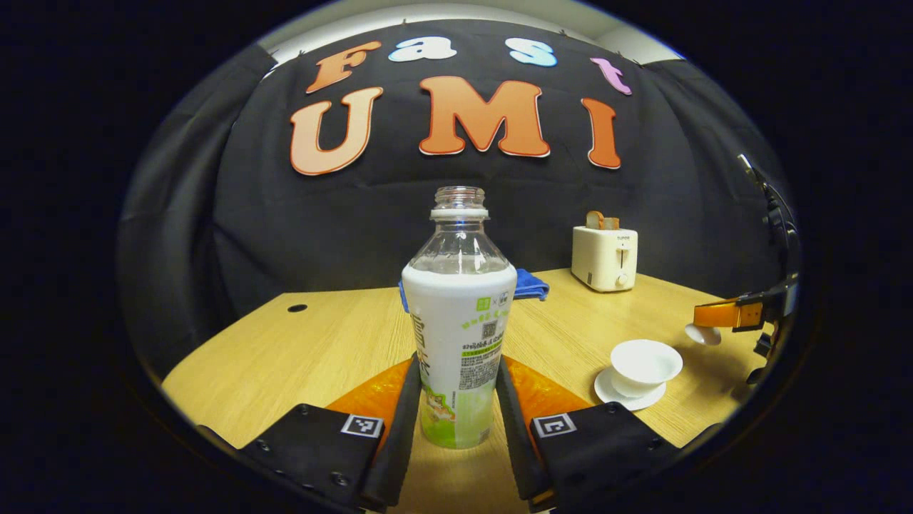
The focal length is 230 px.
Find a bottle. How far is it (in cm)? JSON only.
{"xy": [458, 273], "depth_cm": 9.0}
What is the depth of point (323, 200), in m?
0.49
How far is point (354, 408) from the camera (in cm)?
7.5
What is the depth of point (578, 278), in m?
0.56
